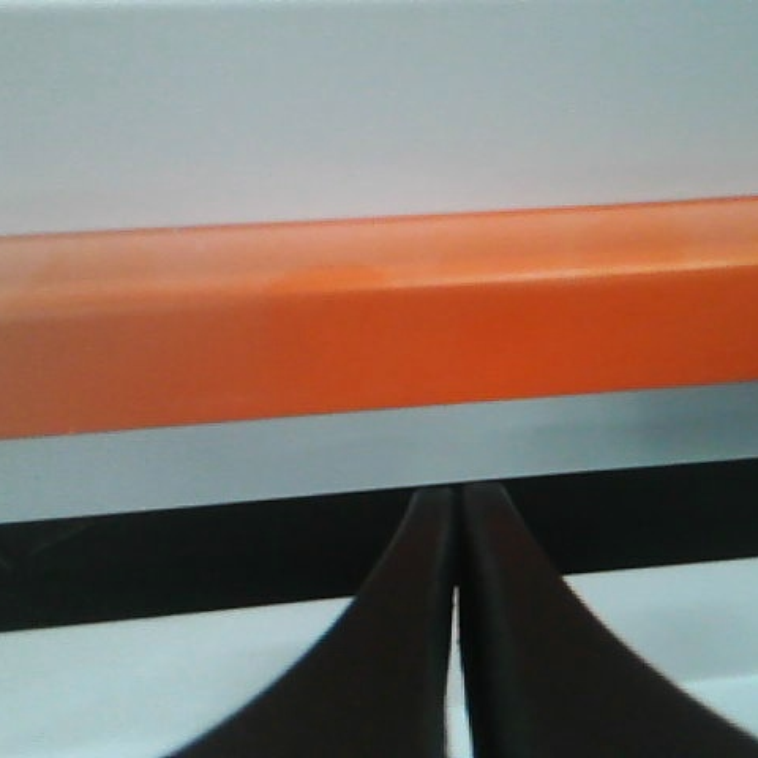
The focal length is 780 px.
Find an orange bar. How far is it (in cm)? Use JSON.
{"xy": [160, 327], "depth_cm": 12.5}
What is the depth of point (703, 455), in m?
0.18
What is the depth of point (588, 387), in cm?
13.8
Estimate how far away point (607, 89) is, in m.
0.14
